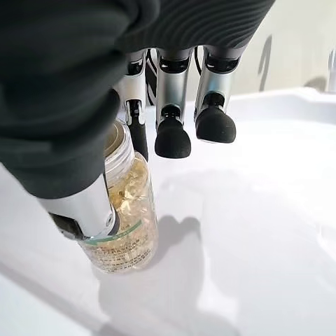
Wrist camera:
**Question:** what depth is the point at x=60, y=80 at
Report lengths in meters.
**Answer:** 0.043

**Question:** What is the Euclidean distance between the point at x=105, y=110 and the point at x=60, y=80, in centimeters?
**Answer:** 1.6

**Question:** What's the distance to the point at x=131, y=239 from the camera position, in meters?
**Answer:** 0.123

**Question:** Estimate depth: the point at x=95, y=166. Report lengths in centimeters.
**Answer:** 6.5

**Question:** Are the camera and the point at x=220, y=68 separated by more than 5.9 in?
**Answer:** nope

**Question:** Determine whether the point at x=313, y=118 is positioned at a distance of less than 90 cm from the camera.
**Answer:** yep

